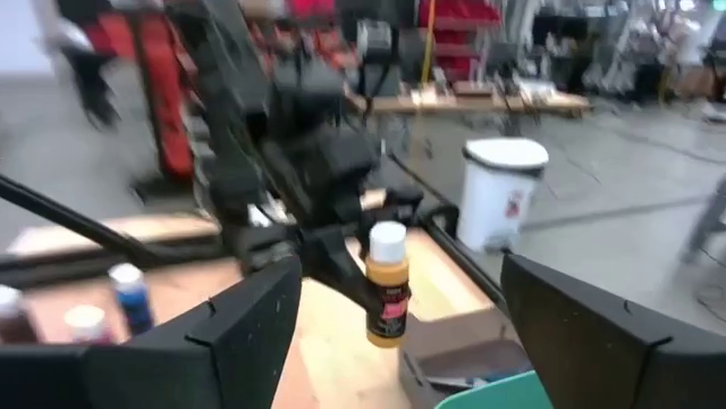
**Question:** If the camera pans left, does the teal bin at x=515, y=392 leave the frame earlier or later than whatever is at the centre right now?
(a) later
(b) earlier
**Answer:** b

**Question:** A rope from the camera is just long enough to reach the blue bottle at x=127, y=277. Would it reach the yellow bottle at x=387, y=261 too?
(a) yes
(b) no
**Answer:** a

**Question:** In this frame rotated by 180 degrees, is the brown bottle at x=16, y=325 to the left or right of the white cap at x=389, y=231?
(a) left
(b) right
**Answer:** b

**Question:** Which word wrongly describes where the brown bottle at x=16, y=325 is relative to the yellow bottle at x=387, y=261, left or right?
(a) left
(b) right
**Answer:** b

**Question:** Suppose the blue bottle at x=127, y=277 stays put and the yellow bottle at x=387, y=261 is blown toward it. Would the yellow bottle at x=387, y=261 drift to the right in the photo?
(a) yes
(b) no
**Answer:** b

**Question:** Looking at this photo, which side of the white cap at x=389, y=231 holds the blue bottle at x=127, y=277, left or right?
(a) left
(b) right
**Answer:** a

